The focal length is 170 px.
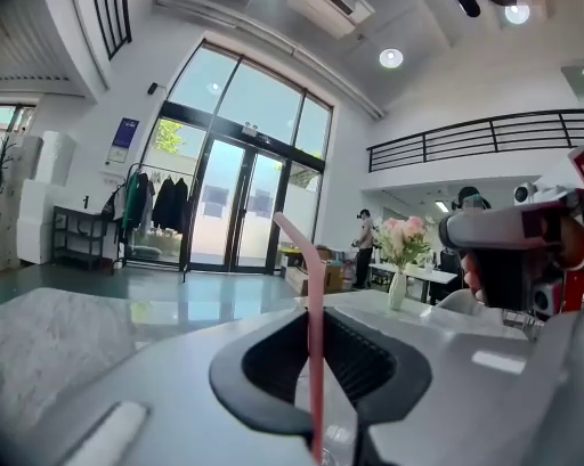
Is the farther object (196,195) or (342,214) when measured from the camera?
(342,214)

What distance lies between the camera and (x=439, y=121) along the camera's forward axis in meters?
2.557

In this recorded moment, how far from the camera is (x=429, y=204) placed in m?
4.831

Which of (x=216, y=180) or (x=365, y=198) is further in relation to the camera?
(x=365, y=198)

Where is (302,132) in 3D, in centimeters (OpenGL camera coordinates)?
(20.2, 231.7, -360.4)

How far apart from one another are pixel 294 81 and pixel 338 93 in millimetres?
1186

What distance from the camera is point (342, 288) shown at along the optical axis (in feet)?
10.463

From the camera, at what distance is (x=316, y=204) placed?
12.883ft

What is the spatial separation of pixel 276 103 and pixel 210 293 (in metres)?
3.835

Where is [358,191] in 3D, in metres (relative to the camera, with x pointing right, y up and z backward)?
(1.755, 1.095, -4.243)

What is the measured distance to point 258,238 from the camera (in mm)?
3322

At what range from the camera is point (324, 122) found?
389.1cm

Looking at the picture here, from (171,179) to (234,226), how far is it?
128.7 cm

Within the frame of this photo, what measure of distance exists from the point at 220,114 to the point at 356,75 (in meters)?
3.994

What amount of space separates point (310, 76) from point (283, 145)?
6.437 feet

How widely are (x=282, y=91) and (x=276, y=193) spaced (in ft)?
7.958

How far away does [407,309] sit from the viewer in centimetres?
51.1

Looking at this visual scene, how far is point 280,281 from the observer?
10.309ft

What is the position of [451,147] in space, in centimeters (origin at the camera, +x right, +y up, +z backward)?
(325.1, 178.4, -241.6)

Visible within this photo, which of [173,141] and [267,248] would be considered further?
[267,248]

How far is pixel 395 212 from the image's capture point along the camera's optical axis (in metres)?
5.333
